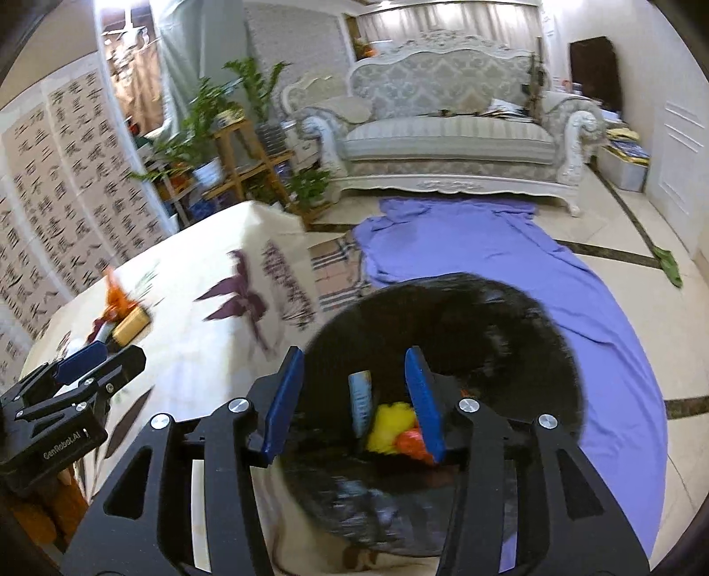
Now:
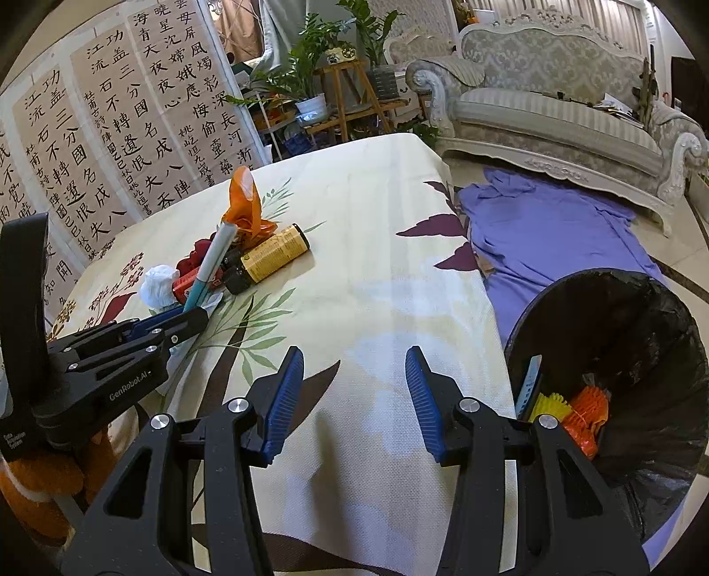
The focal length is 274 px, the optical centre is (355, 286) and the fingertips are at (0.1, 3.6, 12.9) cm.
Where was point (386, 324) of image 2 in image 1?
[172, 361]
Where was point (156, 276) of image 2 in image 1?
[72, 347]
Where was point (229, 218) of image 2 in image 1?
[109, 302]
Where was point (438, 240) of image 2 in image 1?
[217, 299]
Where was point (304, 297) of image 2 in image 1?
[145, 351]
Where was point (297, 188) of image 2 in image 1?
[159, 270]
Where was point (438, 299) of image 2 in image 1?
[200, 341]
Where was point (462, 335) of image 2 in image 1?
[206, 362]
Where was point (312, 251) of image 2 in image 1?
[153, 320]
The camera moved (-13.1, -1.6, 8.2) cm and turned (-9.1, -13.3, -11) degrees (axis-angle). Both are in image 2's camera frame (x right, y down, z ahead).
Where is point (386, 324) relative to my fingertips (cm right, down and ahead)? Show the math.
Same point in image 1: (172, 361)
Lens distortion: too large to triangulate
Depth ≈ 14.8 cm
Right of the camera = (x − centre x) × depth ÷ focal length = (386 − 355) × 14.8 ÷ 274 = 1.7 cm
Down from the camera = (y − centre y) × depth ÷ focal length = (324 − 286) × 14.8 ÷ 274 = 2.1 cm
From the fingertips = (right, down, depth) − fingertips = (1.7, 2.1, 14.8) − (0.1, 3.6, 12.9) = (1.6, -1.5, 1.9) cm
Between the fingers? no
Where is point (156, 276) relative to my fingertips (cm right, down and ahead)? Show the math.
Same point in image 1: (72, 347)
Lens distortion: too large to triangulate
Depth ≈ 19.8 cm
Right of the camera ≈ -17.8 cm
Down from the camera ≈ -0.8 cm
From the fingertips = (right, down, depth) − fingertips = (-17.8, -0.8, 19.8) − (0.1, 3.6, 12.9) = (-17.9, -4.4, 6.9) cm
Between the fingers? no
